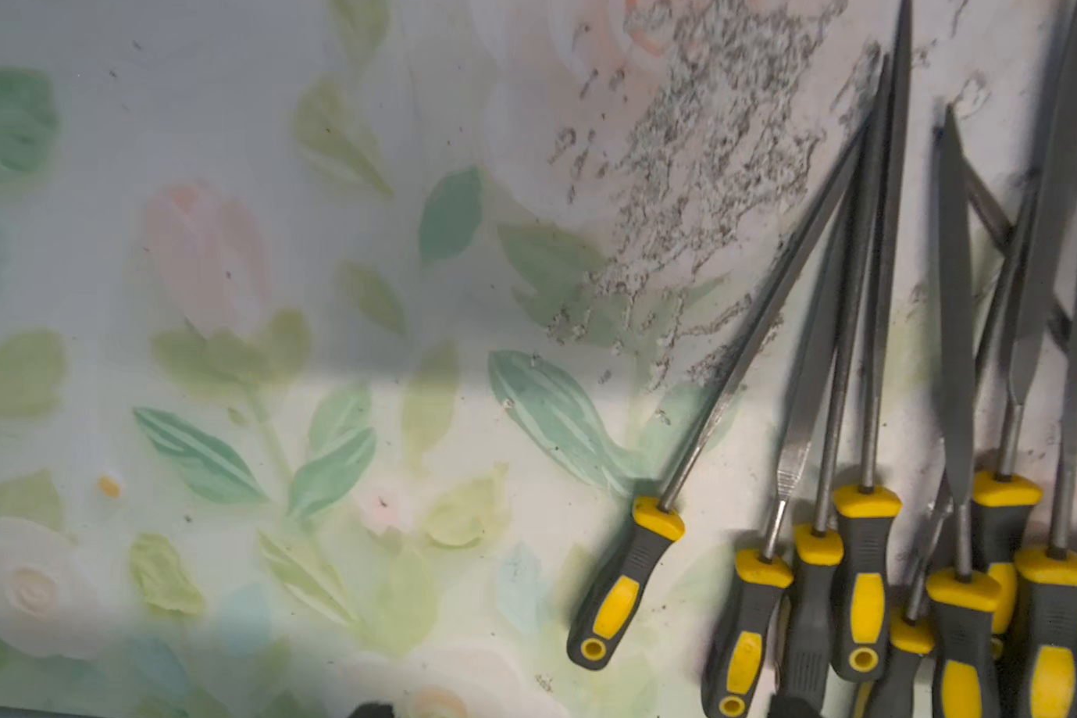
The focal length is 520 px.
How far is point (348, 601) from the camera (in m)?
0.200
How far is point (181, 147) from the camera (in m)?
0.151
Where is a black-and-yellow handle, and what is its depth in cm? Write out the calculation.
Pixel: (609, 606)
Edge pixels: (580, 665), (662, 511)
Span in the image = √((662 - 580)² + (665 - 511)²) = 174 px
Actual span ≈ 6.0 cm
Depth = focal length × actual span / span in the image = 520 × 6.0 / 174 = 17.9 cm
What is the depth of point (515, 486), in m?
0.175
